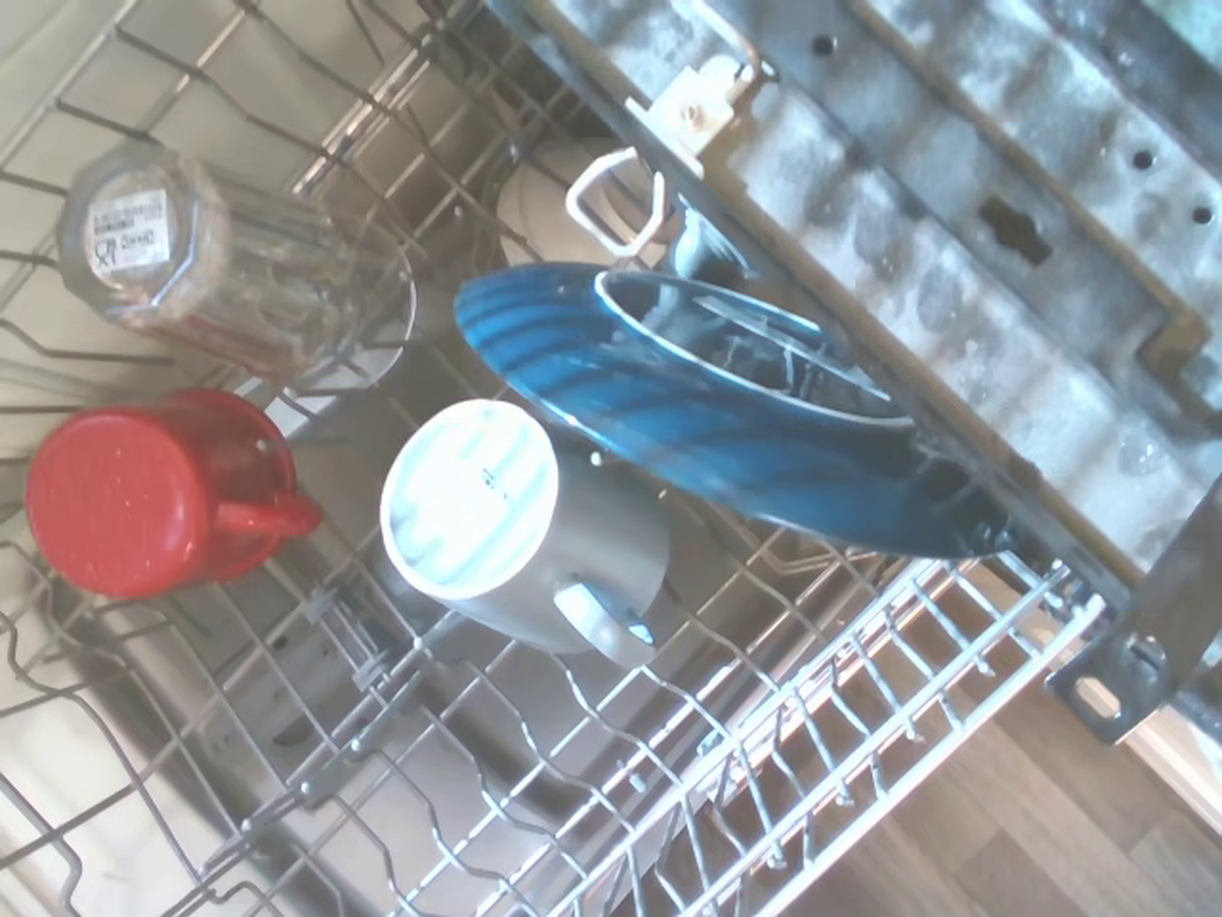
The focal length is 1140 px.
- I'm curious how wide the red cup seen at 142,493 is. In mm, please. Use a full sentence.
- From the image, the width of the red cup seen at 142,493 is estimated at 76 millimetres.
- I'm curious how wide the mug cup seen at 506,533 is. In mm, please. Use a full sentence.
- From the image, the width of the mug cup seen at 506,533 is estimated at 71 millimetres.
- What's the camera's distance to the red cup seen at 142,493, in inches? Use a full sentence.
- The camera sees the red cup seen at 142,493 at a depth of 18 inches.
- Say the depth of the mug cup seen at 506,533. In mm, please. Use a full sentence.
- The mug cup seen at 506,533 sits 407 millimetres from the camera.
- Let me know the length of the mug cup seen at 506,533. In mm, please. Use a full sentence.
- Taking its longest dimension, the mug cup seen at 506,533 measures about 117 millimetres.
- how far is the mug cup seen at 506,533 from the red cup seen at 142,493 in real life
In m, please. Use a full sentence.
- distance from the red cup seen at 142,493 to the mug cup seen at 506,533 is roughly 0.17 metres
